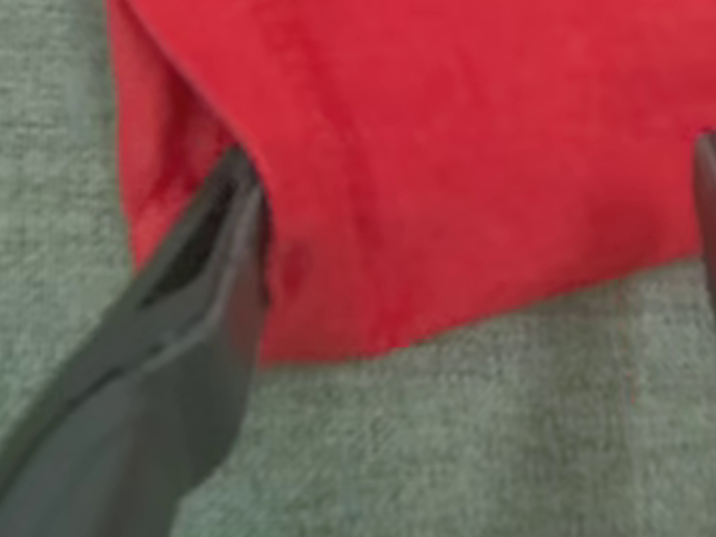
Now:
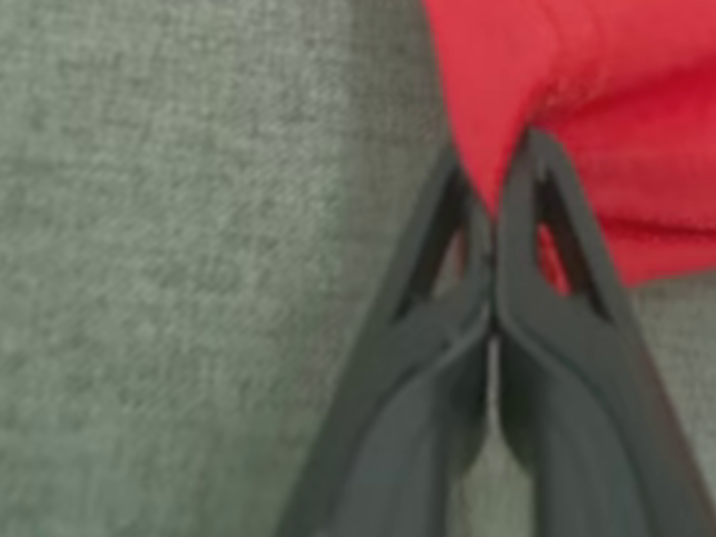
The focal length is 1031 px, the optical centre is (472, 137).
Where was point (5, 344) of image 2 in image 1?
out of view
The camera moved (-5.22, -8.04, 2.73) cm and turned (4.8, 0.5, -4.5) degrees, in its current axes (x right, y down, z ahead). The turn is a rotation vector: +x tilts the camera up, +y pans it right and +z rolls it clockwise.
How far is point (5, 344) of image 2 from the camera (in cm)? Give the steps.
Match in image 1: out of view, so can't triangulate
Depth by eye ≈ 9.5 cm
